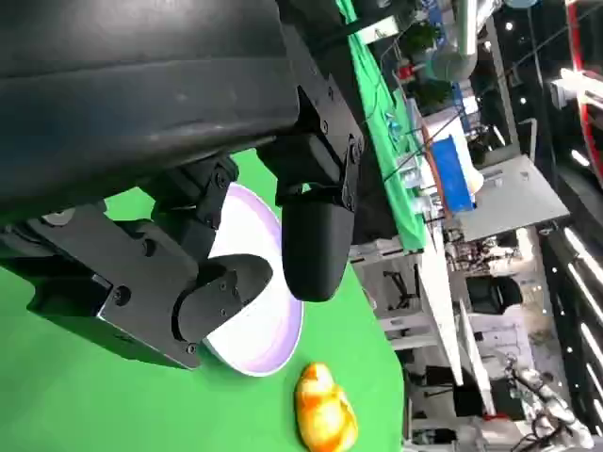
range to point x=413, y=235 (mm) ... 1166
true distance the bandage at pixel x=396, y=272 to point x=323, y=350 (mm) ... No bandage visible
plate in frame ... YES
